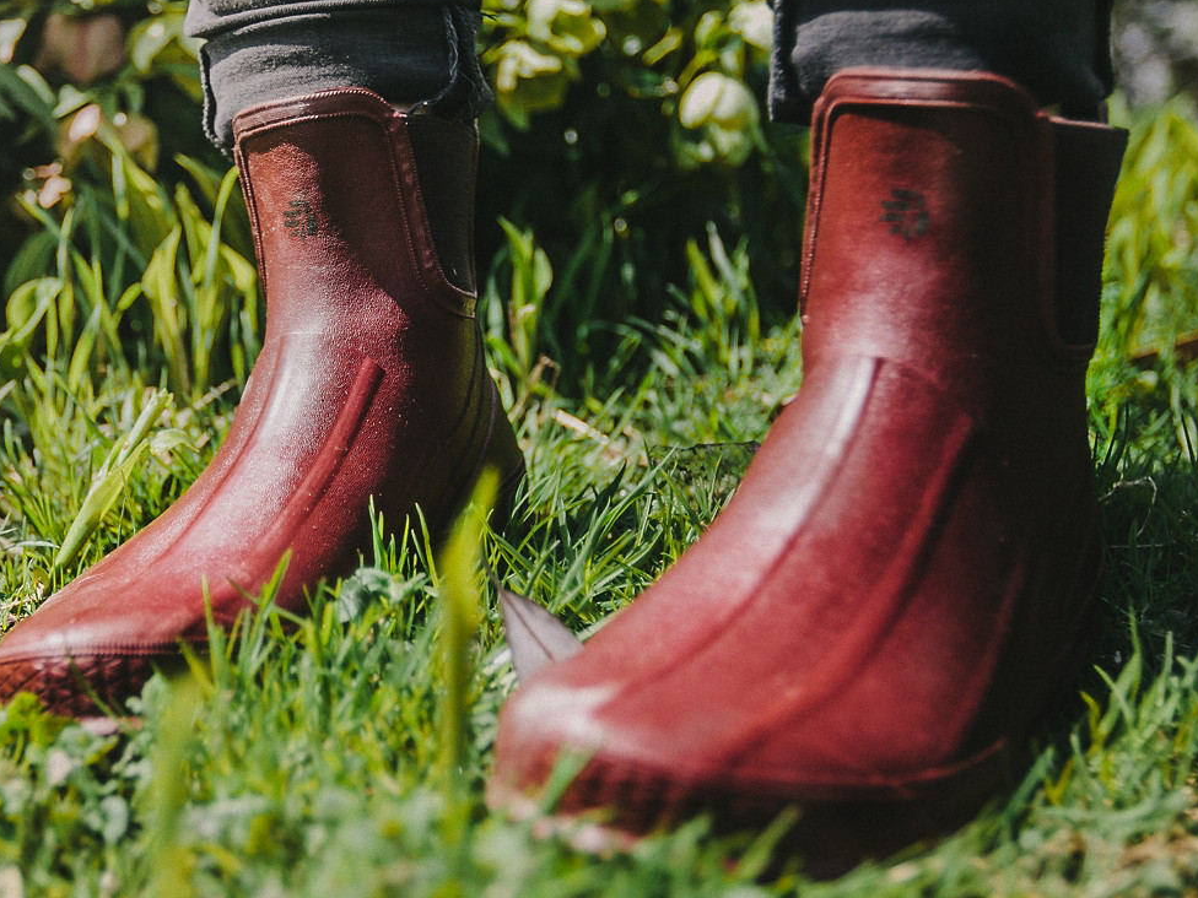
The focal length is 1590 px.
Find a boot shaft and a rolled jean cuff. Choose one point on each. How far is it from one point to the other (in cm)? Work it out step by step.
Boot shaft: at (955, 230), depth ≈ 53.2 cm
Rolled jean cuff: at (950, 25), depth ≈ 53.0 cm
Offset in the image plane ≈ 6.8 cm
Depth offset = 53.2 - 53.0 = 0.2 cm
Total distance = √(offset in the image plane² + depth offset²) = √(6.8² + 0.2²) = 6.8 cm
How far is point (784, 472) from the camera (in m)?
0.531
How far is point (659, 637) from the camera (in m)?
0.495
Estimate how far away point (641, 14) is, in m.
0.959
